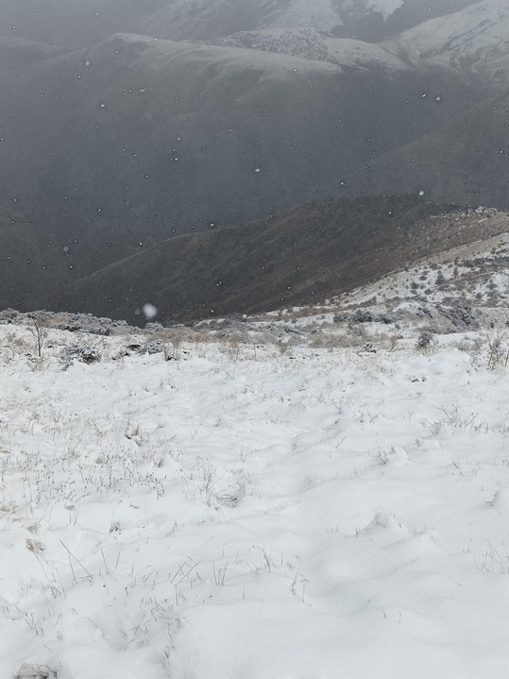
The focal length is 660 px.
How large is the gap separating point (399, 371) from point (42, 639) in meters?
10.9

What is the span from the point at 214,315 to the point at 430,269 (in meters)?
24.1

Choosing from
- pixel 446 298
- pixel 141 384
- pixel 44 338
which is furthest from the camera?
pixel 446 298

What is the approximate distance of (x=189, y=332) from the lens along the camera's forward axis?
29.9 meters

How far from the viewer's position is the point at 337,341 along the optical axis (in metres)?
24.3

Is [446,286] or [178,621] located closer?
[178,621]

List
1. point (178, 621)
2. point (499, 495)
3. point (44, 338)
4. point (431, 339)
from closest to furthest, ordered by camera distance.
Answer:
point (178, 621), point (499, 495), point (431, 339), point (44, 338)

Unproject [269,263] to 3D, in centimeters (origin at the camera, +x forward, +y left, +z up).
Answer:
(7797, -175, 928)

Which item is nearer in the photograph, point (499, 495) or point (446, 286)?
point (499, 495)

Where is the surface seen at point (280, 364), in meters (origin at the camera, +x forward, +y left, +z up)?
(17.21, -0.67, -0.61)

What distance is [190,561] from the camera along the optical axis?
5.54 m

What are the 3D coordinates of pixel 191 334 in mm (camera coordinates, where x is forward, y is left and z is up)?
(28782, 2791, 270)

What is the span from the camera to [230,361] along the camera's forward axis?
740 inches

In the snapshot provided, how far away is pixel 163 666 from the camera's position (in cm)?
401

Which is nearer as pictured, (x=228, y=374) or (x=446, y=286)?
(x=228, y=374)

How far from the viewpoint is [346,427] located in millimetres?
9876

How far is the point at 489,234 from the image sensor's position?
165 feet

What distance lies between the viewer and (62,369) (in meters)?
18.4

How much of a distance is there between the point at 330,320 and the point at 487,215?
29.9 meters

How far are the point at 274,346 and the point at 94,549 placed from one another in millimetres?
17045

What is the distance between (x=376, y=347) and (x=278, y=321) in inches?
759

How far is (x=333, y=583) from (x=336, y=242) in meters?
69.6

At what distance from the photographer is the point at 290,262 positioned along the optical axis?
74.2 meters
